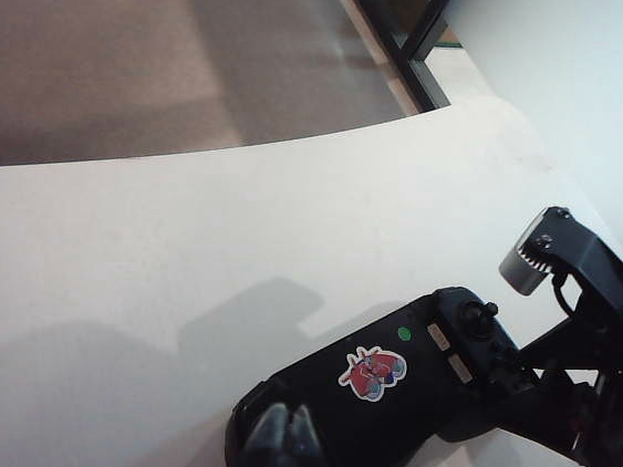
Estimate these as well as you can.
Input: Find the real distance, not the image one, between the spot at pixel (x=35, y=234) and the spot at pixel (x=33, y=61). [millimeters] Number only.
Output: 1068
Input: Distance of the spot at pixel (x=227, y=136) from the lens in millimeters? Number only.
Output: 1289
Input: how much behind the spot at pixel (x=404, y=149) is the spot at pixel (x=147, y=63)
[millimeters] Number only.
Output: 820
Input: Of the spot at pixel (x=247, y=201) and the spot at pixel (x=4, y=127), which one is farther from the camera?
Output: spot at pixel (x=4, y=127)
Input: is the spot at pixel (x=35, y=234) nearer to camera compared to the spot at pixel (x=33, y=61)
Output: Yes.
Input: Calculate the distance from the spot at pixel (x=147, y=63) to the spot at pixel (x=247, y=201). [millimeters] Number only.
Output: 1074
